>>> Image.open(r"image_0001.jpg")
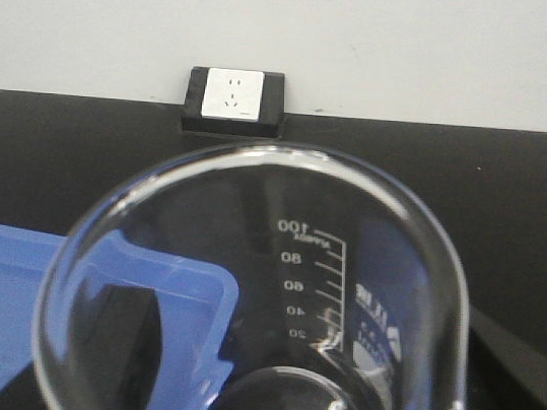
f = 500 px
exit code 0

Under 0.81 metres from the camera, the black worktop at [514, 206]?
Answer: yep
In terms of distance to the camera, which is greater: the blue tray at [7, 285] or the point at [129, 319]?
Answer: the blue tray at [7, 285]
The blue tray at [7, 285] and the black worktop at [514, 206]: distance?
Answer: roughly 0.578 metres
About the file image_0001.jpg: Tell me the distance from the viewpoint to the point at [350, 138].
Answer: roughly 0.758 metres
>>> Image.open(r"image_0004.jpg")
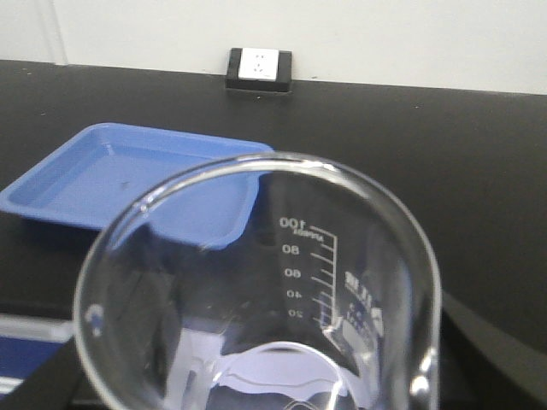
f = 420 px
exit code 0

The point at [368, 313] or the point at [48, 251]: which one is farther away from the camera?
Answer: the point at [48, 251]
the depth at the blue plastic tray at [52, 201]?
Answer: roughly 0.602 metres
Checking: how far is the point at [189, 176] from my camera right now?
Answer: roughly 0.109 metres
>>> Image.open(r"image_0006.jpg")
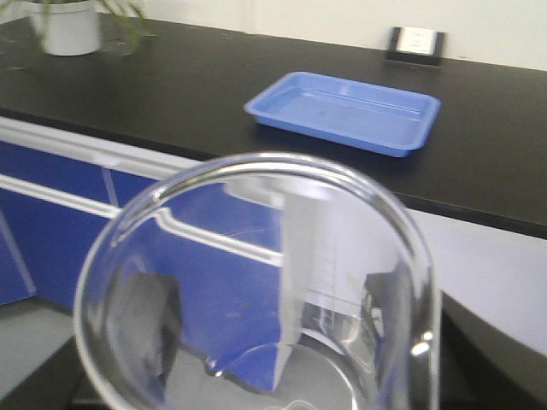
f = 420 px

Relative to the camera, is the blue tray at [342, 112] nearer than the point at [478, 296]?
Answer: nope
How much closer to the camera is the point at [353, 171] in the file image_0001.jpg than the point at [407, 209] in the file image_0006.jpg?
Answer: 0.525 metres
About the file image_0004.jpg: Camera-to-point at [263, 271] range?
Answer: roughly 0.122 metres
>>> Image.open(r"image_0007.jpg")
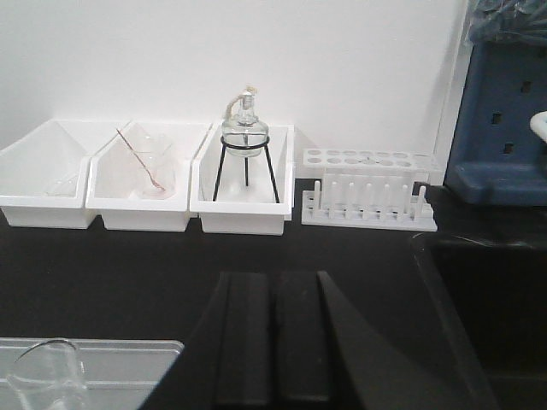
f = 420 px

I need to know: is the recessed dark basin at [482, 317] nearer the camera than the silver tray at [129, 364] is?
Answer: nope
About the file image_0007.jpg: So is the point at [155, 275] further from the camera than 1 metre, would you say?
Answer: nope
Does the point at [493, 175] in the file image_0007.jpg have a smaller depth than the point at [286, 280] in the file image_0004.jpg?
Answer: nope
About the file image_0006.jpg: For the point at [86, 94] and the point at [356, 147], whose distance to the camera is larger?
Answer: the point at [86, 94]
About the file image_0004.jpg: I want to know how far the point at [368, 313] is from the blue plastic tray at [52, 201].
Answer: roughly 0.596 metres
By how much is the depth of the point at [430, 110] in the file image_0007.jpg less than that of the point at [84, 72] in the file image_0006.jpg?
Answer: 0.237 metres
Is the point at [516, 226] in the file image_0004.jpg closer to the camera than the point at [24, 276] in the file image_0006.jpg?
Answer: yep
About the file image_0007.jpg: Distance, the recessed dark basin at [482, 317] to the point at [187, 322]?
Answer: roughly 0.490 metres
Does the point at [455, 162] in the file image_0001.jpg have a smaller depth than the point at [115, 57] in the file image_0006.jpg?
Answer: yep
